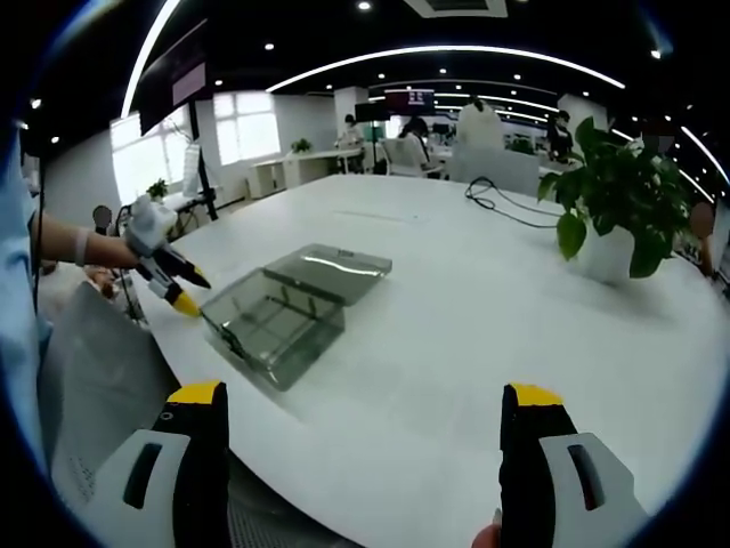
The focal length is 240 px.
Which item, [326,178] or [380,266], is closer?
[380,266]

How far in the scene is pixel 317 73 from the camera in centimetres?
379.7

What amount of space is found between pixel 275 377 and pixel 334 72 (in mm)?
5959

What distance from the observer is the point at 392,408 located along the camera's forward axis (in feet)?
0.636

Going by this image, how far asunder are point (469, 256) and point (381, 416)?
1.082ft

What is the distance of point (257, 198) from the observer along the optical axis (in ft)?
14.493

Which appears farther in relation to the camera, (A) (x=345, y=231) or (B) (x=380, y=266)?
(A) (x=345, y=231)

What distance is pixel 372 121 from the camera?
124.20 inches

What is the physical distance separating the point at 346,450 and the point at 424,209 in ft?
2.075

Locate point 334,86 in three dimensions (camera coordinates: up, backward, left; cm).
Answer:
(483.3, -459.5, 78.3)

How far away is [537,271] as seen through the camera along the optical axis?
0.358m

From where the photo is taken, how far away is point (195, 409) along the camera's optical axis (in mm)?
63

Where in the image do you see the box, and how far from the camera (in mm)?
[274, 319], 305 mm

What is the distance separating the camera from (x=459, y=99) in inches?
174.14

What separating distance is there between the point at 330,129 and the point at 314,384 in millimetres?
6987

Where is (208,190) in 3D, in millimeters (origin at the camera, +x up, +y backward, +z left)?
(402, -868, 714)

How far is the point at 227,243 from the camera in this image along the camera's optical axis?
562 millimetres

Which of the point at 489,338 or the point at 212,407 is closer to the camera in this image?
the point at 212,407
